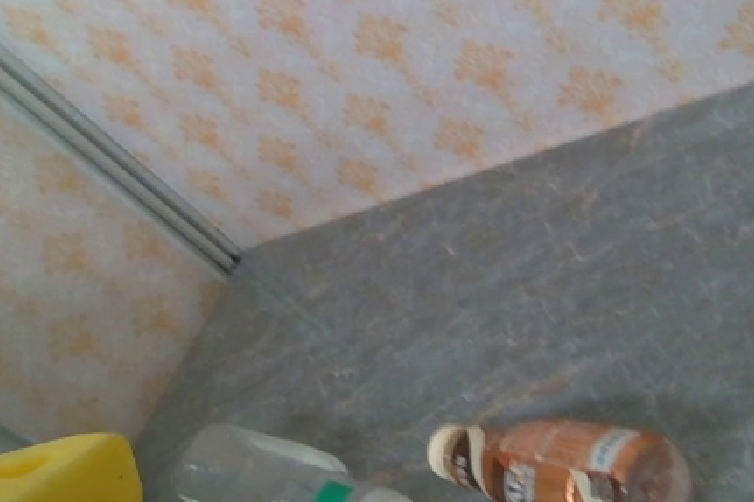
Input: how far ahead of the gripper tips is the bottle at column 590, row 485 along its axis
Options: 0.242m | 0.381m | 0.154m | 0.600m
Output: 0.154m
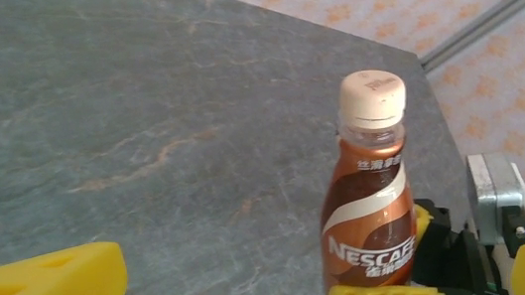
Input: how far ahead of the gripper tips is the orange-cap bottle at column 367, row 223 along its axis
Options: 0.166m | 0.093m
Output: 0.093m
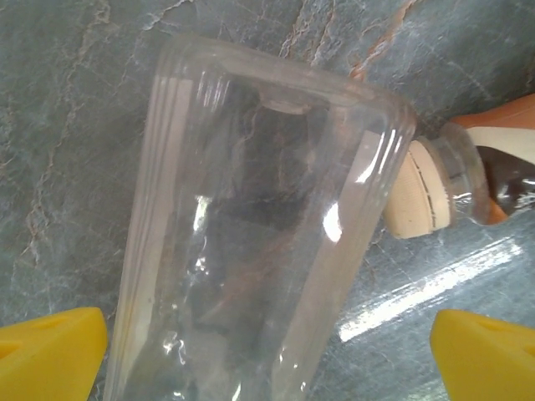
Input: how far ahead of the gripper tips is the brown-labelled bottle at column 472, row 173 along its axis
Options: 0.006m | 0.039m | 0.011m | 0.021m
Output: 0.021m
